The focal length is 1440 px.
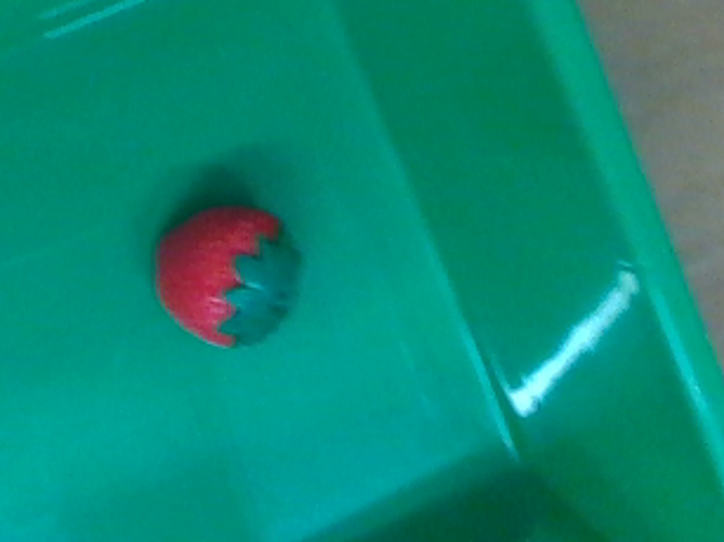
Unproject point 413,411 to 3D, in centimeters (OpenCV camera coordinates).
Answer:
(1.1, 3.0, 31.6)

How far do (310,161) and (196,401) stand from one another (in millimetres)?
57

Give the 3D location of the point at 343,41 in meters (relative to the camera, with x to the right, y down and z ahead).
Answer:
(-0.004, -0.049, 0.305)

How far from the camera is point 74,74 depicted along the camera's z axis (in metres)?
0.30

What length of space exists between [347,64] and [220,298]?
0.188ft

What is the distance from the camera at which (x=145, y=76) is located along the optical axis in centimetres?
30.2

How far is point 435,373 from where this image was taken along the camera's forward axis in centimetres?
31.5

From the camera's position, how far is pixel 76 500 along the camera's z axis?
0.31m

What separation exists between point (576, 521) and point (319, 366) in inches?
2.50

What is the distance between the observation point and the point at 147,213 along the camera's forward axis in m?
0.30

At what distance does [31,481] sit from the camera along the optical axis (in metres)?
0.31

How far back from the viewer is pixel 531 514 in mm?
322

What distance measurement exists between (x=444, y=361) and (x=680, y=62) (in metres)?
0.08

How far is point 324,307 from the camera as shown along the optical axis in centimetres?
31.1

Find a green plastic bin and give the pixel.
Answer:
(545, 126)

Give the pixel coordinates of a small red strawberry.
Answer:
(227, 276)
